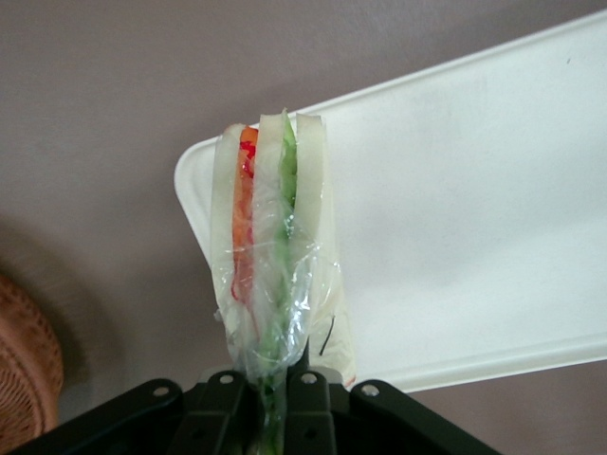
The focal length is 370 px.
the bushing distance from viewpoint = Bushing not found.
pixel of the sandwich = [270, 238]
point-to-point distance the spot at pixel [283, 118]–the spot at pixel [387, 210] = 15.3 cm.
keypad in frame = No.
